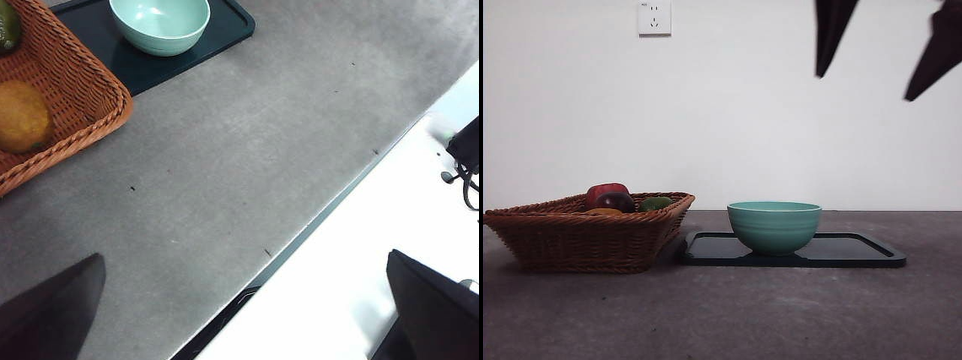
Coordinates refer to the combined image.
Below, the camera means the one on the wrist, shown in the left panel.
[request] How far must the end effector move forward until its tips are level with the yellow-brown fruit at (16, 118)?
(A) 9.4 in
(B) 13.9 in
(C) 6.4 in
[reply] (A)
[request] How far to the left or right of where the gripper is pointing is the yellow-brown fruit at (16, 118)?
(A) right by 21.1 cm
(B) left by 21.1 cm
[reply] (B)
